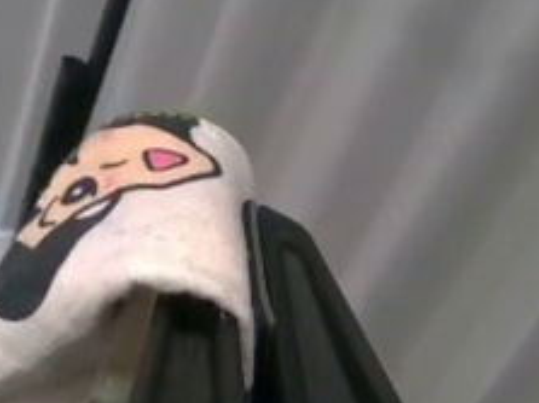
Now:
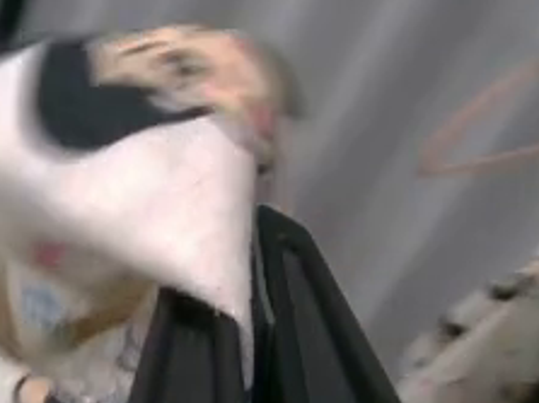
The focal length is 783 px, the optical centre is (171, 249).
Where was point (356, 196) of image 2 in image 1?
[431, 312]
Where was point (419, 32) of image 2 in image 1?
[498, 134]
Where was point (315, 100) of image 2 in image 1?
[378, 209]
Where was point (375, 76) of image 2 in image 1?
[448, 182]
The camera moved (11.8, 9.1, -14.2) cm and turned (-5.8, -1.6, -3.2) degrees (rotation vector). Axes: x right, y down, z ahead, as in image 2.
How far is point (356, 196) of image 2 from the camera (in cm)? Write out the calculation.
Same point in image 1: (431, 312)
Lens distortion: small
With the camera's turn undone = (431, 312) rotated by (5.8, 1.6, 3.2) degrees = (453, 248)
Disparity in x = 453 - 356 = 97 px
Pixels from centre = 453 - 171 = 282 px
Depth = (focal length · move right - pixels from centre · move ahead) / disparity = (783 · 11.8 - 282 · (-14.2)) / 97 = (9239.4 - (-4004.4)) / 97 = 13243.8 / 97 = 136.5 cm
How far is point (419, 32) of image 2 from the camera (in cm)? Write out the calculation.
Same point in image 1: (498, 134)
Lens distortion: small
With the camera's turn undone = (498, 134) rotated by (5.8, 1.6, 3.2) degrees = (539, 69)
Disparity in x = 539 - 419 = 120 px
Pixels from centre = 539 - 171 = 368 px
Depth = (focal length · move right - pixels from centre · move ahead) / disparity = (783 · 11.8 - 368 · (-14.2)) / 120 = (9239.4 - (-5225.6)) / 120 = 14465 / 120 = 120.5 cm
